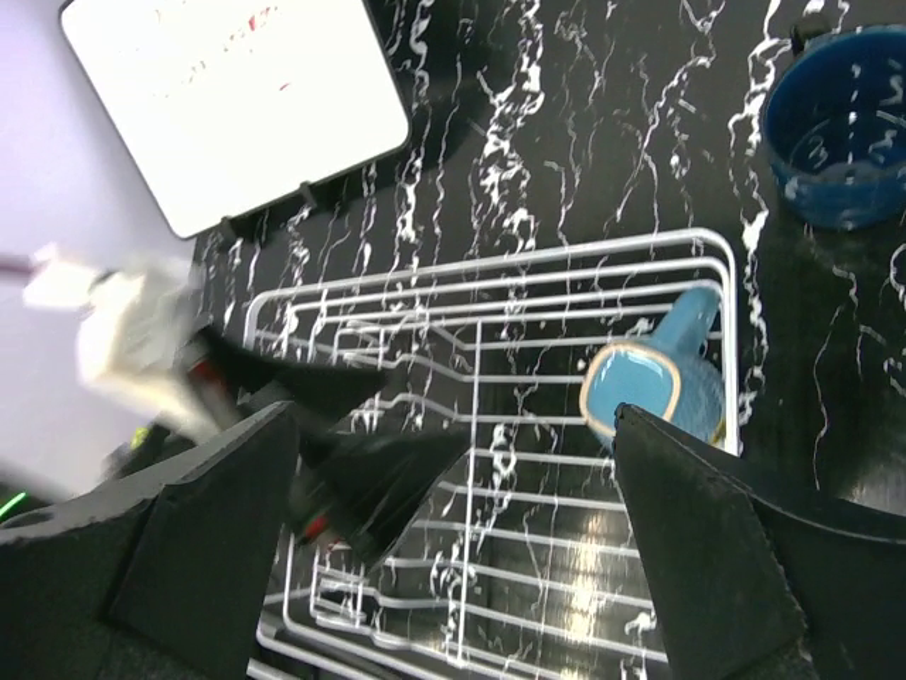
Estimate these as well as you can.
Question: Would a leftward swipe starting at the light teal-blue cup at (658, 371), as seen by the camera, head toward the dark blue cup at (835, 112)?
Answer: no

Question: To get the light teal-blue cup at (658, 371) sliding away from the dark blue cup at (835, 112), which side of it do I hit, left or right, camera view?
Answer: right

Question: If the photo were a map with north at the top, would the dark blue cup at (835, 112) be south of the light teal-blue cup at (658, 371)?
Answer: no

